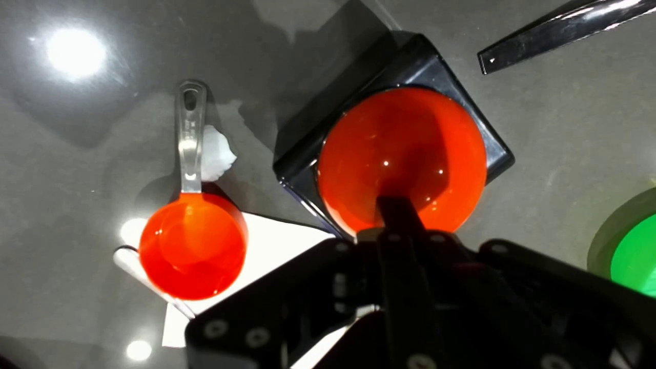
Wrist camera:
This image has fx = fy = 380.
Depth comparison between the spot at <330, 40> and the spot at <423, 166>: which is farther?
the spot at <330, 40>
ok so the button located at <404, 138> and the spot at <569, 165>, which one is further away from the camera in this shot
the spot at <569, 165>
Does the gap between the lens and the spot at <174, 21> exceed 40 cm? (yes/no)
no
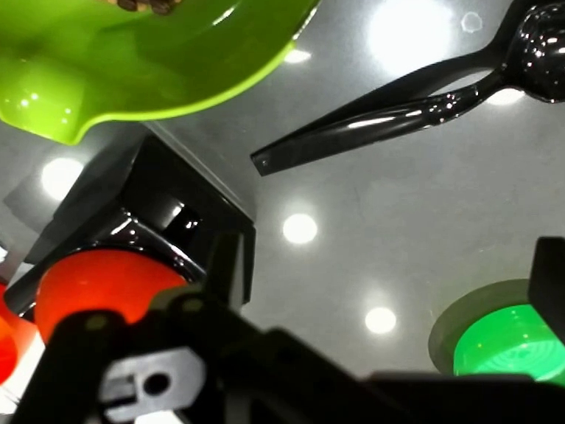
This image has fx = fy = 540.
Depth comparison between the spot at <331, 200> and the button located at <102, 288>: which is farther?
the spot at <331, 200>
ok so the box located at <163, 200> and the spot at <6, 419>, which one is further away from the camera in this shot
the spot at <6, 419>
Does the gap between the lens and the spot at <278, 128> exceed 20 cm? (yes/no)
yes
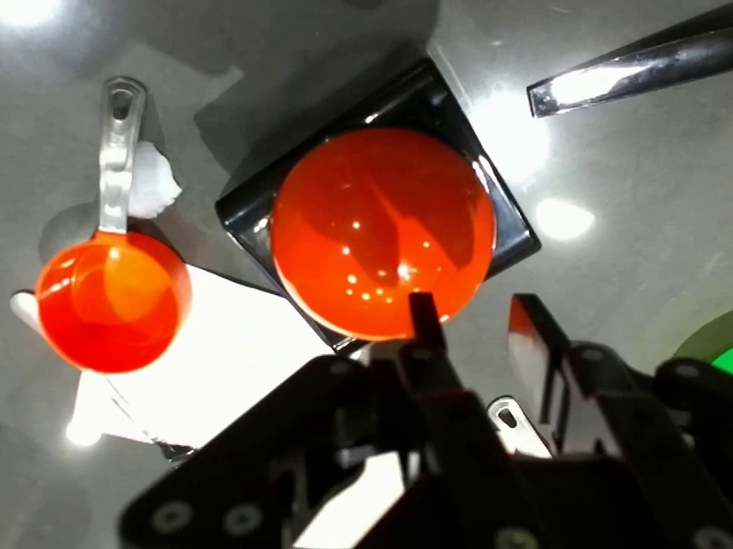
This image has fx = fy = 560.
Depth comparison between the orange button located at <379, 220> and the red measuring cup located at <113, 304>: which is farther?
the red measuring cup
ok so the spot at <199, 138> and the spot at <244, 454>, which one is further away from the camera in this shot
the spot at <199, 138>
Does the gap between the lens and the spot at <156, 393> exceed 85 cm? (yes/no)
no
